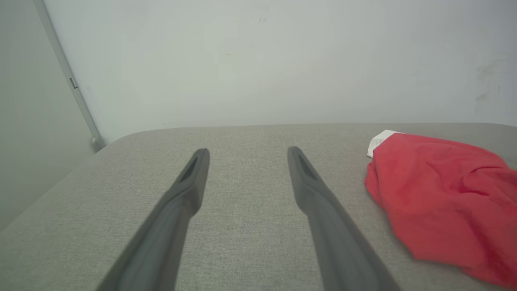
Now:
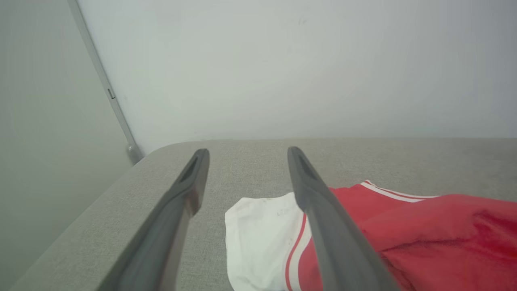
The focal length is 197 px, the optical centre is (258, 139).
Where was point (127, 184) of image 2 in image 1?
[90, 167]
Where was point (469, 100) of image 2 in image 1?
[408, 94]
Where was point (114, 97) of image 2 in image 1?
[76, 87]
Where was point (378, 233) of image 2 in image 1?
hidden
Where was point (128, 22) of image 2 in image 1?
[93, 11]
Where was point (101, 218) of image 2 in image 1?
[63, 196]
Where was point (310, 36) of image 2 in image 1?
[271, 34]
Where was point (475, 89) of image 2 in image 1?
[413, 85]
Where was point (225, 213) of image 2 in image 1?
hidden
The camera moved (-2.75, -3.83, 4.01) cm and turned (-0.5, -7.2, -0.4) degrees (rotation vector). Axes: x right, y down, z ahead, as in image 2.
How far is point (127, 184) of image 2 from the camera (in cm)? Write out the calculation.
In image 1: (90, 167)
Lens distortion: small
Corrected for the turn = (90, 167) rotated by (0.5, 7.2, 0.4) degrees = (129, 162)
Shift in y = 162 - 184 = -22 px
Pixels from centre = 162 - 139 = 23 px
Depth = (focal length × move down - pixels from centre × move ahead) / shift = (197 × (-3.83) - 23 × 4.01) / (-22) = (-754.51 - 92.23) / (-22) = -846.74 / (-22) = 38.5 cm
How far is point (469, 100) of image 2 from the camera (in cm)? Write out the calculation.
In image 1: (408, 94)
Lens distortion: too large to triangulate
Depth by eye ≈ 54.0 cm
